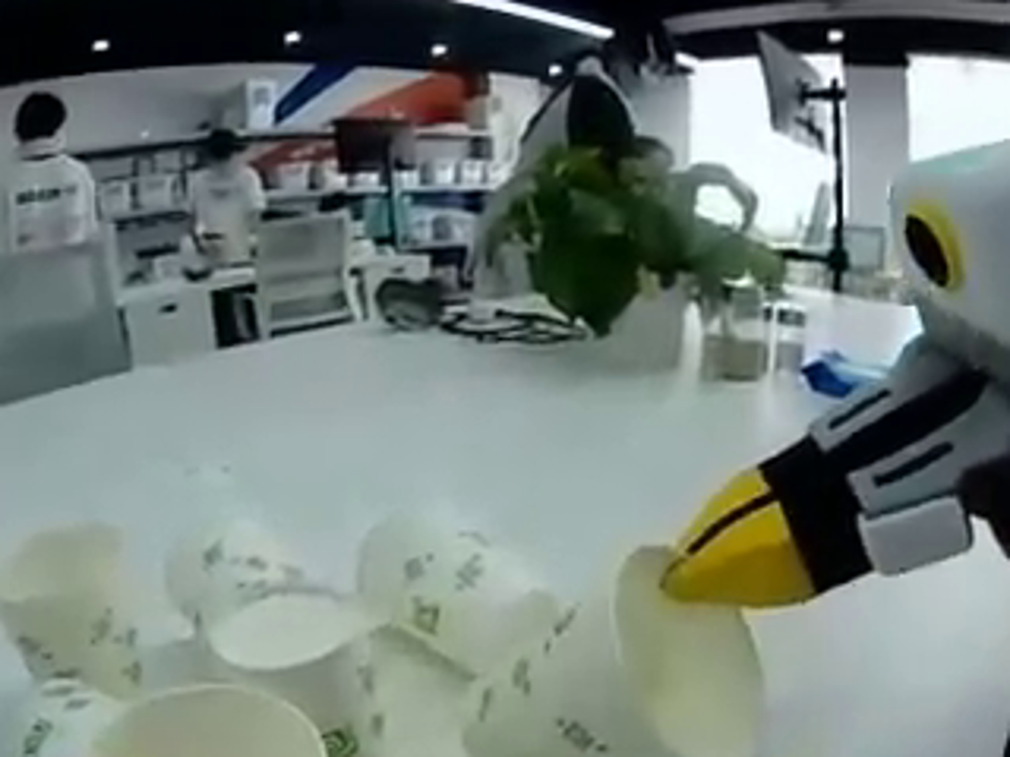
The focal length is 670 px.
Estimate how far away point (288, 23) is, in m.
4.617
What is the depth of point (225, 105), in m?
4.875
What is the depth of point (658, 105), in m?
5.443
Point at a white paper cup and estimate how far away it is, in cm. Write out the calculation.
Location: (437, 575)
Opposite edges: (422, 639), (486, 538)
Span in the image = √((486 − 422)² + (639 − 538)²) = 120 px
Real span ≈ 5.5 cm
Depth = focal length × real span / span in the image = 670 × 5.5 / 120 = 30.7 cm
